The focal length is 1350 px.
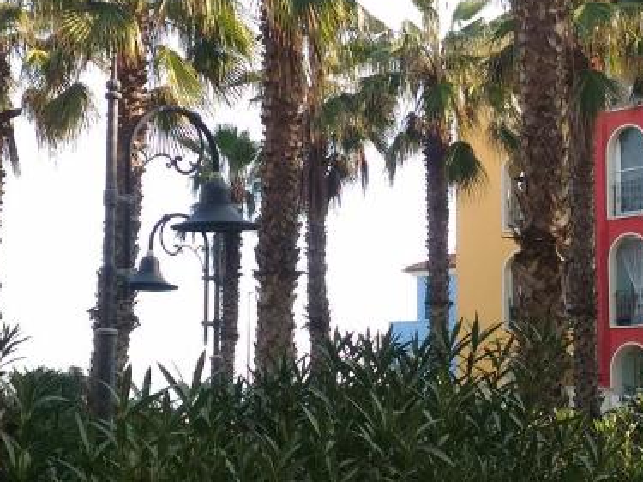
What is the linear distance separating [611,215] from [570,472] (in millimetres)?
32338

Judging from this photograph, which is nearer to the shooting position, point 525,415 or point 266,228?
point 525,415

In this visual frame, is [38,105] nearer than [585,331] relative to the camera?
No

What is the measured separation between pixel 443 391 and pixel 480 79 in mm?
20816

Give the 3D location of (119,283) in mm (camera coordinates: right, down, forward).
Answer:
(-1635, 346, 11067)

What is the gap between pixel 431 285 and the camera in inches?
1029

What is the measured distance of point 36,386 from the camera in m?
6.15

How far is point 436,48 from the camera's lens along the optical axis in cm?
2705

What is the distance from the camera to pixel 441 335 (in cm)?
629

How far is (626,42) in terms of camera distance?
21.7m

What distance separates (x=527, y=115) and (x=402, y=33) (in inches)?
604

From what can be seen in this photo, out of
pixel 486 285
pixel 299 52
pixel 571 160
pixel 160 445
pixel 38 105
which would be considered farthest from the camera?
pixel 486 285

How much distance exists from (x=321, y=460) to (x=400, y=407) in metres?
0.76

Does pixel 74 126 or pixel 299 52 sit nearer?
pixel 299 52

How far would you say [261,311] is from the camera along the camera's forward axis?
732 inches

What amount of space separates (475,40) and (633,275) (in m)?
13.4

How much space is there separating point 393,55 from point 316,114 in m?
2.60

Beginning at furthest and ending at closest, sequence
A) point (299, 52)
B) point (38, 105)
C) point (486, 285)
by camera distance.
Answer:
point (486, 285) → point (38, 105) → point (299, 52)

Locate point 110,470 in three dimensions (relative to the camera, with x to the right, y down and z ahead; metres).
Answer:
(-0.70, 0.76, 4.55)

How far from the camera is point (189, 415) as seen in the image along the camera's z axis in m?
5.00

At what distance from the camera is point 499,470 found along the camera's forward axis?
16.7 feet

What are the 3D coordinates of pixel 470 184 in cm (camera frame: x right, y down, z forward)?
(319, -121, 2870)

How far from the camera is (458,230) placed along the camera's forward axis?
141ft
